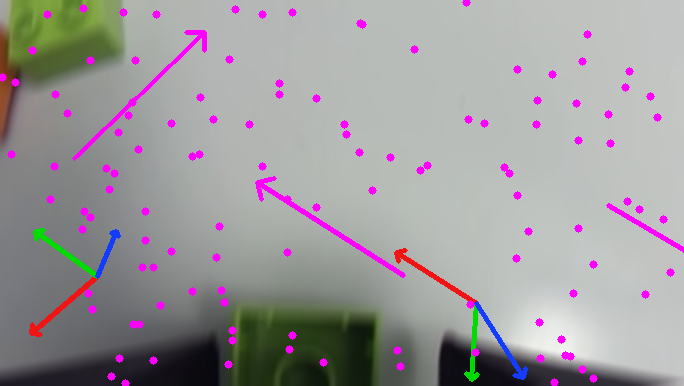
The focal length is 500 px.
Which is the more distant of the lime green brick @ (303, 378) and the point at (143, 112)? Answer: the point at (143, 112)
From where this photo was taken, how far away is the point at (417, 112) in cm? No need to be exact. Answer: 13 cm
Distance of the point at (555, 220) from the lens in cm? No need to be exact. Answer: 13 cm
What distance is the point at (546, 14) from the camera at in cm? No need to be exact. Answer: 14 cm
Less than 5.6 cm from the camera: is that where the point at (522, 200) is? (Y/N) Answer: N
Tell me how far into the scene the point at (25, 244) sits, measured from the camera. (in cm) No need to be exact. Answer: 12 cm
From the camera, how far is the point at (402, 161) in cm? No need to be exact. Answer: 13 cm
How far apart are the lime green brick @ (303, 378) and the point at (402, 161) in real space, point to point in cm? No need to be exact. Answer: 6 cm
